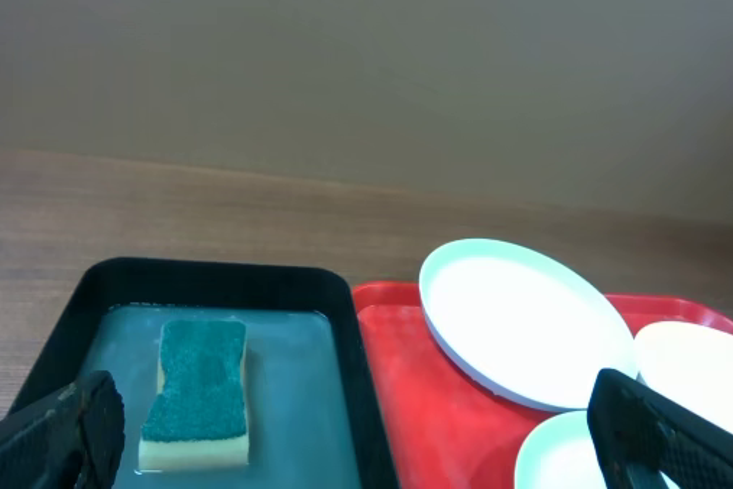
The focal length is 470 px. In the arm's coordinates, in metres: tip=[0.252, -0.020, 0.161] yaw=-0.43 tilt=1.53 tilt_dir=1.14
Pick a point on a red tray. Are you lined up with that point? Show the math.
Red tray: pixel (428, 388)
Going straight down, the gripper lands: below the image
Error right in the image ≈ 0.085 m
Error up in the image ≈ 0.174 m
Image right, in the arm's axes = (cos(yaw), sin(yaw)) = (cos(-0.43), sin(-0.43)) = (0.909, -0.417)
Image up, in the arm's axes = (-sin(yaw), cos(yaw)) = (0.417, 0.909)
Move = error right × image right + error up × image up = 0.085 × (0.909, -0.417) + 0.174 × (0.417, 0.909) = (0.150, 0.123) m
New position = tip + move = (0.252, -0.020) + (0.150, 0.123) = (0.402, 0.103) m
Length of the move = √(0.150² + 0.123²) = 0.194 m
Lined up (within 0.02 m)? 0.194 ≥ 0.02, so no
